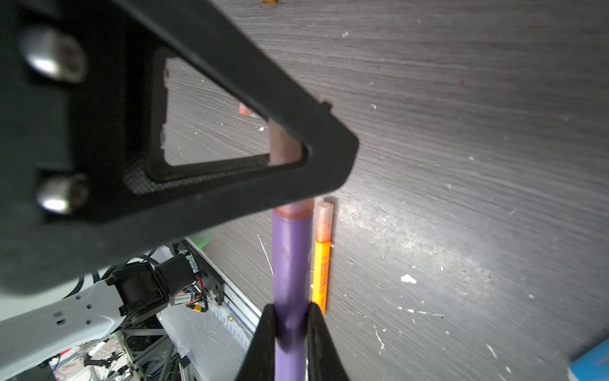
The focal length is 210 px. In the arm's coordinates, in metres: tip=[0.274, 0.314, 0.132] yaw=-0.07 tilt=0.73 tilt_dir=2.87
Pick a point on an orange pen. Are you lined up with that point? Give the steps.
Orange pen: pixel (322, 241)
Where the gripper would land if lowered vertically: (380, 220)
Gap right in the picture ~ -0.045 m
Gap up in the picture ~ -0.028 m
Picture right, in the arm's axes = (cos(yaw), sin(yaw)) = (cos(-0.07), sin(-0.07)) = (0.998, -0.070)
Picture up, in the arm's axes = (-sin(yaw), cos(yaw)) = (0.070, 0.998)
Move = gap right * picture right + gap up * picture up = -0.045 * (0.998, -0.070) + (-0.028) * (0.070, 0.998) = (-0.047, -0.025) m
Goal = tip + move = (0.274, 0.314) + (-0.047, -0.025) = (0.227, 0.289) m
Length of the move = sqrt((-0.047)**2 + (-0.025)**2) = 0.053 m
Lined up (within 0.02 m)? 0.053 >= 0.02, so no
